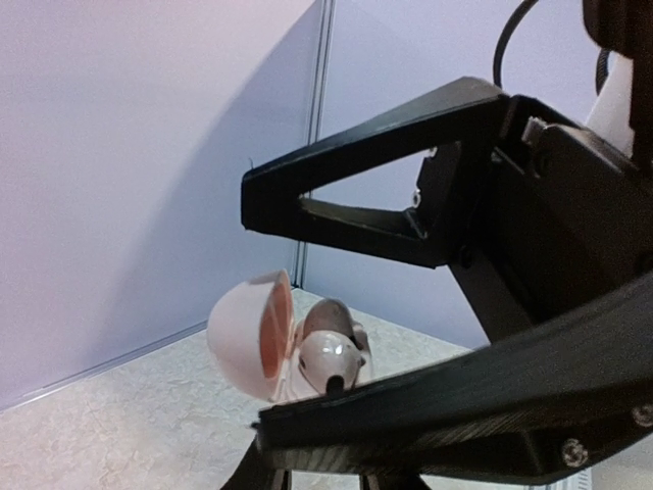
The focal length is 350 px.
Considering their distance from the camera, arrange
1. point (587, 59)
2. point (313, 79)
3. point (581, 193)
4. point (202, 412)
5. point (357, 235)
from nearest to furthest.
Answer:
point (581, 193), point (357, 235), point (202, 412), point (587, 59), point (313, 79)

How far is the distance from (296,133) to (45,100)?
662 millimetres

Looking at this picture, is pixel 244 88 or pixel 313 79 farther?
pixel 313 79

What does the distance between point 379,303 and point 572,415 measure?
3.127ft

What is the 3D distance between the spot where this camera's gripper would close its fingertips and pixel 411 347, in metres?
0.731

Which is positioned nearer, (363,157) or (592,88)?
(363,157)

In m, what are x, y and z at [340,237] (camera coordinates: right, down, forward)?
(0.005, -0.001, 0.100)

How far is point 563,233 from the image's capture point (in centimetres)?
7.3

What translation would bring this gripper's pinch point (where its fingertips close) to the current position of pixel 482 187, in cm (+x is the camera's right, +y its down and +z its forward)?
(5.0, -6.9, 0.9)

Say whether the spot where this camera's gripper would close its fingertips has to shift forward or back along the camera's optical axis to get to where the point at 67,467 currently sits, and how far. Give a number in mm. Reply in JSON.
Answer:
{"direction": "forward", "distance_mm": 224}

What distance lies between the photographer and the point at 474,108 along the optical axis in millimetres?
83

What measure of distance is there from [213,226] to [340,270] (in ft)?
1.352

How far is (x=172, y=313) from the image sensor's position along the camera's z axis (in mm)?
707

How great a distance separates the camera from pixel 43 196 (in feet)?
1.381

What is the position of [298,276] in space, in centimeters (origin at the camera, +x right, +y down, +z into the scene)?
(-7.9, 11.3, 109.6)

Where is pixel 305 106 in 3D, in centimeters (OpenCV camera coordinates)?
(-5.1, -38.0, 94.2)

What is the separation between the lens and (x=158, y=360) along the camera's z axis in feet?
1.966

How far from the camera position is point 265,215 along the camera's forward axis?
0.088 meters

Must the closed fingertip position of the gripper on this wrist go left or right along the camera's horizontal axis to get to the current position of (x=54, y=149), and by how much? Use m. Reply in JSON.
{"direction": "left", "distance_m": 0.421}

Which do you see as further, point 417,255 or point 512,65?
point 512,65

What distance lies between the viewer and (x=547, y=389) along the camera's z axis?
34mm

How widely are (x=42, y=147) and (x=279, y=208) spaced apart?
54.1cm

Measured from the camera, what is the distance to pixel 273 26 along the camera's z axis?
746mm

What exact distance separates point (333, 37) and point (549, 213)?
1013mm

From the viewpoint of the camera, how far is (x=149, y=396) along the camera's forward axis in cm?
50.2

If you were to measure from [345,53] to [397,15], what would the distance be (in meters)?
0.186

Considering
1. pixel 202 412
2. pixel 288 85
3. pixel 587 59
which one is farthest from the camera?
pixel 288 85
